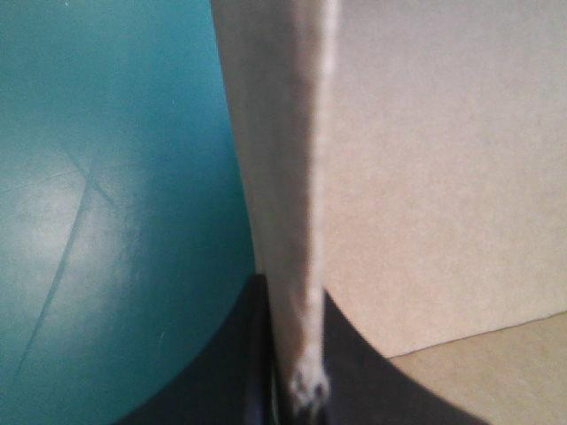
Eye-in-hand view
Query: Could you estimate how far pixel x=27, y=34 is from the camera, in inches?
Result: Close to 10.1 inches.
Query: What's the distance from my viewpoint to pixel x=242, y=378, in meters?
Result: Maybe 0.071 meters.
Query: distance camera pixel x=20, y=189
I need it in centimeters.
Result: I'd say 25.8 centimeters.
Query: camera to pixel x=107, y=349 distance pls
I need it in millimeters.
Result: Looks like 262 millimeters.
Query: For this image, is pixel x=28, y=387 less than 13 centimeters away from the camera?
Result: nope
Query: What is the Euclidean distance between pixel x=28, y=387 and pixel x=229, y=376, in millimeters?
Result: approx 248 millimeters
